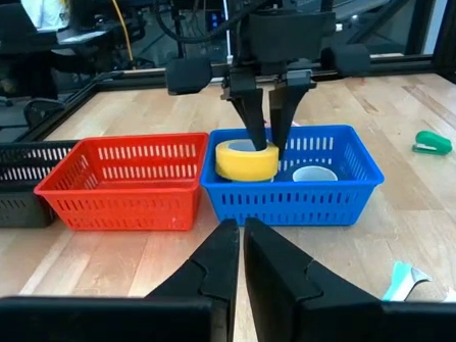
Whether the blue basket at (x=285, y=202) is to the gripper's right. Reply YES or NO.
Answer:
YES
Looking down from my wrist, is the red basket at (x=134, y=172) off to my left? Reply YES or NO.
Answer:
YES
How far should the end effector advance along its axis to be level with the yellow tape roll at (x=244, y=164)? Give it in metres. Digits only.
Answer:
0.205
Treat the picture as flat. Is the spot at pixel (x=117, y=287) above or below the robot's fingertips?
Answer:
below
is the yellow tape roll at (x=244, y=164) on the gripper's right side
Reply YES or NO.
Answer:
YES
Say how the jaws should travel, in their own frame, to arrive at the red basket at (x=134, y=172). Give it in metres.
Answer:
left 0.101, down 0.078, forward 0.282
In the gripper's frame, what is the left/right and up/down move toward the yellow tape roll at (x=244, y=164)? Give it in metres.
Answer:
right 0.024, down 0.044
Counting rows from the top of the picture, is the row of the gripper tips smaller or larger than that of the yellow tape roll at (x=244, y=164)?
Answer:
larger
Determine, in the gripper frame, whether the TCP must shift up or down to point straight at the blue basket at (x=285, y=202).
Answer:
down
